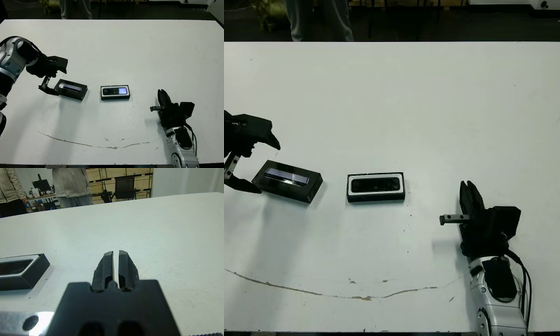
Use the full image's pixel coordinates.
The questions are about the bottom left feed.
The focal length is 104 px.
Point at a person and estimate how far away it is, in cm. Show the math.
Location: (68, 184)
Opposite edges: (54, 188), (89, 184)
Apparent span = √((89 - 54)² + (188 - 184)²) = 35 px
Actual span ≈ 39.0 cm
Distance = focal length × actual span / apparent span = 104 × 39.0 / 35 = 115.9 cm
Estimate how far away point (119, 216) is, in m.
0.354
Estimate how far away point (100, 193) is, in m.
2.437
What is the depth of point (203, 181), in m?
1.753
